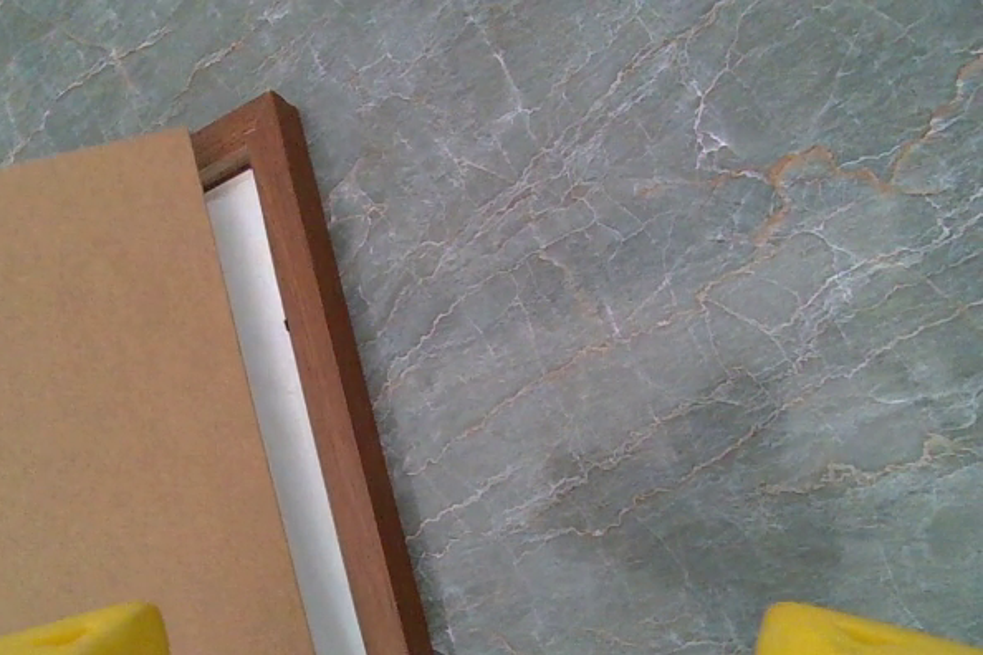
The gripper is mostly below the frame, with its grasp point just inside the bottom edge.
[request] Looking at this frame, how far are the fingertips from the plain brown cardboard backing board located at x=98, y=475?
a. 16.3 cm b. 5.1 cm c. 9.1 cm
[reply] a
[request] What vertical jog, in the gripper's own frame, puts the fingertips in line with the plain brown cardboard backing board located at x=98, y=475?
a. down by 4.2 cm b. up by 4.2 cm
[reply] a
